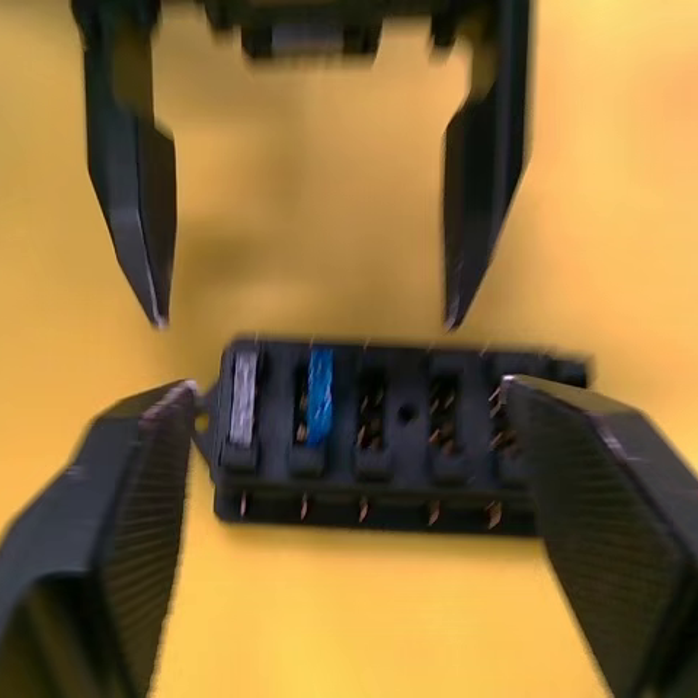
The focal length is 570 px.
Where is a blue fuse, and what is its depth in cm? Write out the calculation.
Position in the image: (322, 356)
Edge pixels: (319, 349), (319, 444)
Span in pixels = 444 - 349 = 95 px
Physical span ≈ 2.2 cm
Depth = focal length * physical span / span in pixels = 570 * 2.2 / 95 = 13.2 cm
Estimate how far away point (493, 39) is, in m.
0.119
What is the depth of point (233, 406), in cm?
13.0
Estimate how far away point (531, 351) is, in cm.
13.1
